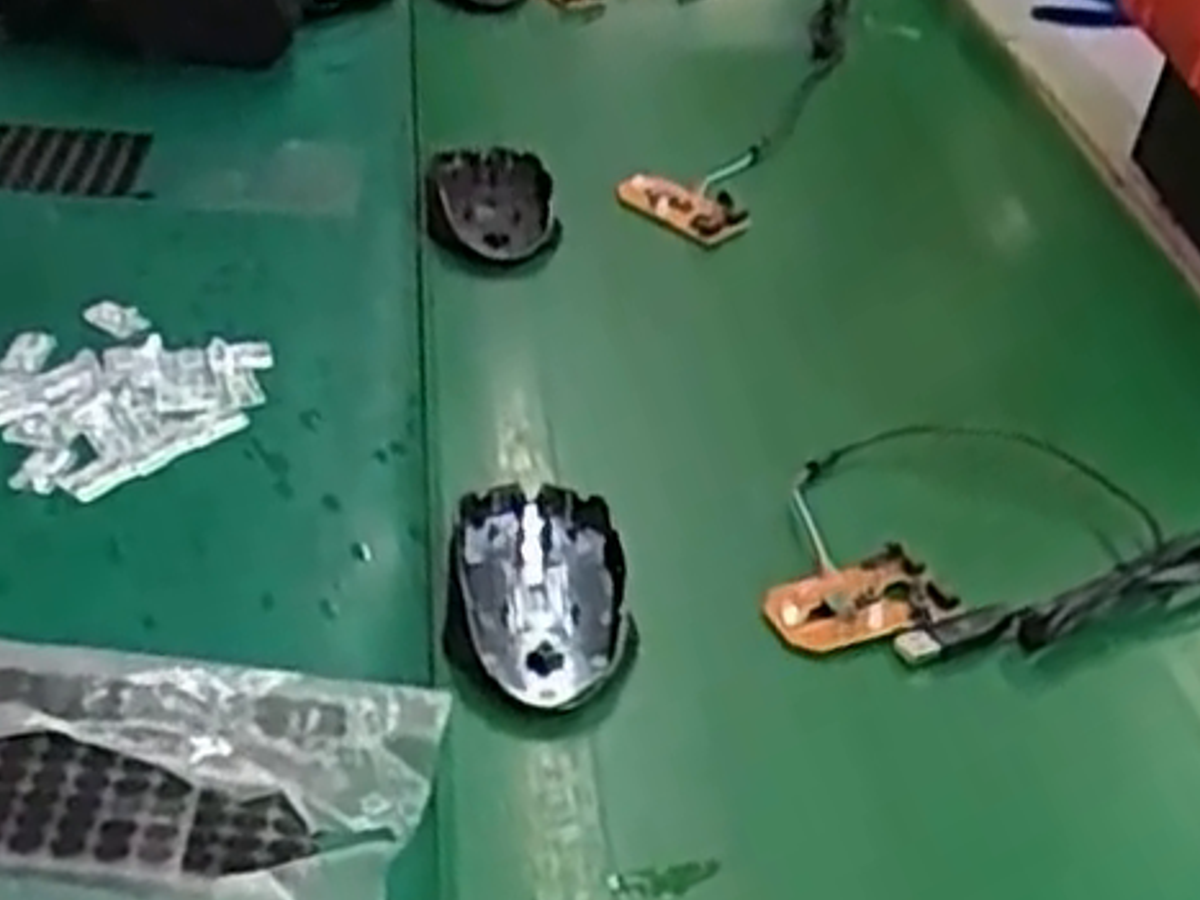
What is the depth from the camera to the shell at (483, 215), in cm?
82.6
